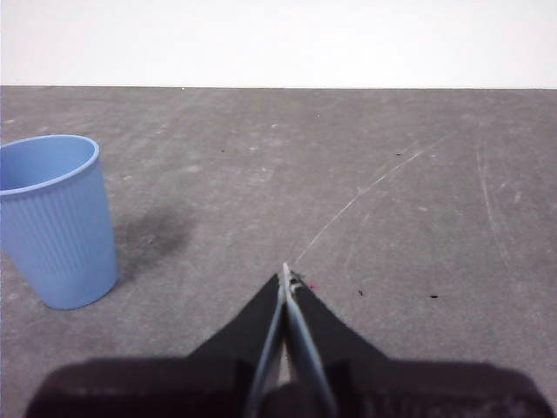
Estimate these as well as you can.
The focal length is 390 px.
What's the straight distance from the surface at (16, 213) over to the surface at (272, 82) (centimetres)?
56.1

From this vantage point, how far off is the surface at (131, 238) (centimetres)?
35.6

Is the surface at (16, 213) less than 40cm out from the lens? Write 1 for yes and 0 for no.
1

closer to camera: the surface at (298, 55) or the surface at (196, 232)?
surface at (196, 232)

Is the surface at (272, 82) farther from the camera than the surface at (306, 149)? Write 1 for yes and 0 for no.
1

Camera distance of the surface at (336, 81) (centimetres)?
70.8

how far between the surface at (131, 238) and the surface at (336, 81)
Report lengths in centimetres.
49.2

